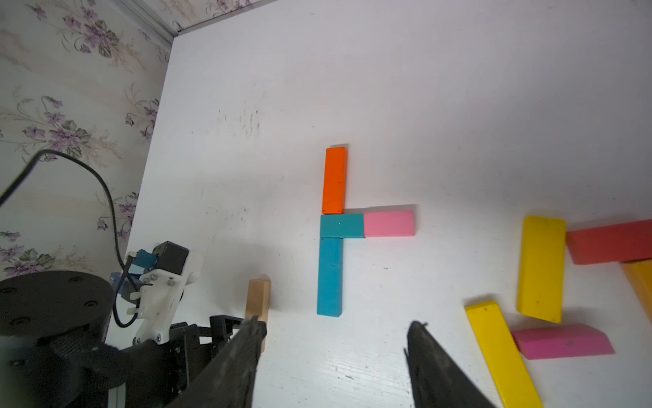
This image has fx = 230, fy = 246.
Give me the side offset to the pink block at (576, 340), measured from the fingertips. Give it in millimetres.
Laterally, the pink block at (576, 340) lies away from the gripper tips by 204 millimetres to the right.
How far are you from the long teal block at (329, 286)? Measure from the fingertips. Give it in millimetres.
The distance from the fingertips to the long teal block at (329, 286) is 196 millimetres.
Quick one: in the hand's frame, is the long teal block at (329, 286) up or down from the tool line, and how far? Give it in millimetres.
The gripper's vertical error to the long teal block at (329, 286), expressed in its own frame, is 127 millimetres down.
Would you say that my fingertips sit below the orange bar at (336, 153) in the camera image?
Yes.
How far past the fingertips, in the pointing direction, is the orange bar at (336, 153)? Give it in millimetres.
Ignoring sideways offset, the orange bar at (336, 153) is ahead of the fingertips along the gripper's axis by 252 millimetres.
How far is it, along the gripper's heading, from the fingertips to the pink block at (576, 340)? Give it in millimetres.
Moving straight along its axis, the tool tip reaches the level of the pink block at (576, 340) after 63 millimetres.
